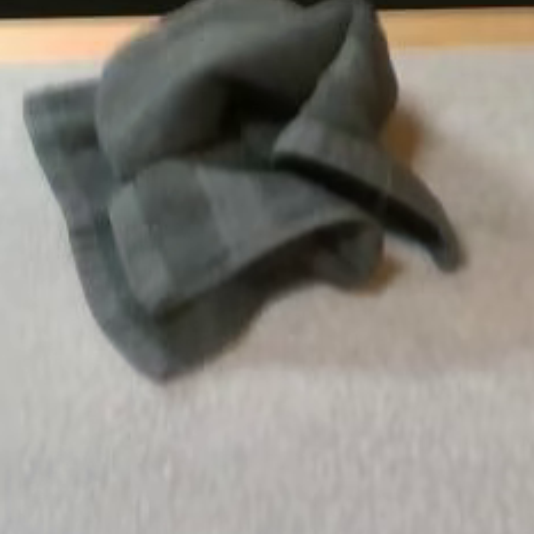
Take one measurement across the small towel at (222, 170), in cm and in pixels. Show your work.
True span: about 18.8 cm
Edge pixels: (70, 229), (395, 104)
Apparent span = sqrt((395 - 70)^2 + (229 - 104)^2) = 348 px
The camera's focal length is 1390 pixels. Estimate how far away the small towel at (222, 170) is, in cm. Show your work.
Depth = focal length * true span / apparent span = 1390 * 18.8 / 348 = 75.1 cm
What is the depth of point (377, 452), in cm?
59.6
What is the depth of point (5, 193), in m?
0.790
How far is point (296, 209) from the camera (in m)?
0.664
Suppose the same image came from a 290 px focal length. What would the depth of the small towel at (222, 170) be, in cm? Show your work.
Depth = focal length * true span / apparent span = 290 * 18.8 / 348 = 15.7 cm
